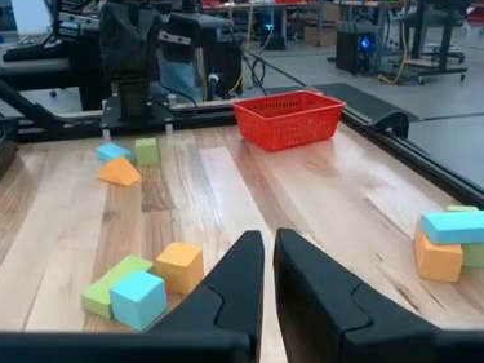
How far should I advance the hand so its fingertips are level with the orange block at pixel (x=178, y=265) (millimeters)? The orange block at pixel (x=178, y=265): 197 millimeters.
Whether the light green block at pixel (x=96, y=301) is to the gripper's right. No.
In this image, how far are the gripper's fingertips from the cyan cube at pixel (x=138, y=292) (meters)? My estimate: 0.227 meters.
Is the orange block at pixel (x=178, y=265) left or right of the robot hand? Left.
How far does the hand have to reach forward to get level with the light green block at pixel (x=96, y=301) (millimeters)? About 175 millimeters, forward only.
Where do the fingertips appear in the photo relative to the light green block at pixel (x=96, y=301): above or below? The fingertips appear above the light green block at pixel (x=96, y=301) in the photo.
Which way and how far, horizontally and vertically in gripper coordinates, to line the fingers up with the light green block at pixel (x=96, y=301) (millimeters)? Move 115 millimeters left and 149 millimeters down.
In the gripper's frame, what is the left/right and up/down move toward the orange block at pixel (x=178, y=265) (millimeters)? It's 52 millimeters left and 130 millimeters down in the gripper's frame.
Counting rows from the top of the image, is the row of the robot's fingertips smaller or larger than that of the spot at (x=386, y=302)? The row number is smaller for the robot's fingertips.
